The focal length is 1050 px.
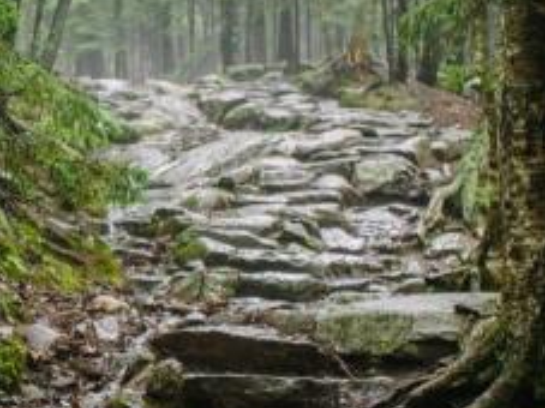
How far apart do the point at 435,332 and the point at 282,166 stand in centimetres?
1122

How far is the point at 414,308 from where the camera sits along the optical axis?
12.0 m

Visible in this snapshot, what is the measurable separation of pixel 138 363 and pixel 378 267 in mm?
5687

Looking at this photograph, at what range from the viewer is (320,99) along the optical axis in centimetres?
3409

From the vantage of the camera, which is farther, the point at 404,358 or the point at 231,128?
the point at 231,128

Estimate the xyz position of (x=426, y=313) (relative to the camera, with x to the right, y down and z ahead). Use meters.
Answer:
(1.68, 1.20, 11.82)

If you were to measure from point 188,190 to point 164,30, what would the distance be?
45.3m

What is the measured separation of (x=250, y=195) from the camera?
66.4ft

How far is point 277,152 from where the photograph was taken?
23953mm

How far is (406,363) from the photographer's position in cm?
1123

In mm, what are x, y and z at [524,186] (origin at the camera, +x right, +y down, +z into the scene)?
(2234, -161, 9650)

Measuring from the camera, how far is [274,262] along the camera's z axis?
1557 centimetres

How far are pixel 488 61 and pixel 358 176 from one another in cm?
851

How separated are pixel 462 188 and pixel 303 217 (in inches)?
110

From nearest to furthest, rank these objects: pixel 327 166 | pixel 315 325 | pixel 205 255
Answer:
pixel 315 325, pixel 205 255, pixel 327 166

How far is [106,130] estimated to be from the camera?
9822mm

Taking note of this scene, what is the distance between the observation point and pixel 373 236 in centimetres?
1796

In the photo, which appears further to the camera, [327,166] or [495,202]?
[327,166]

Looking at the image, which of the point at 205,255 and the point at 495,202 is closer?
the point at 495,202

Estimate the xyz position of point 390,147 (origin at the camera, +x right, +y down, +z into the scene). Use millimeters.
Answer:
(2508, -1219, 23080)

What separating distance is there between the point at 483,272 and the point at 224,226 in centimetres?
550

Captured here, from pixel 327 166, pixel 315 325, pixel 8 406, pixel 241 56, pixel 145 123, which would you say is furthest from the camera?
pixel 241 56

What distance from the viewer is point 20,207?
15.5 metres
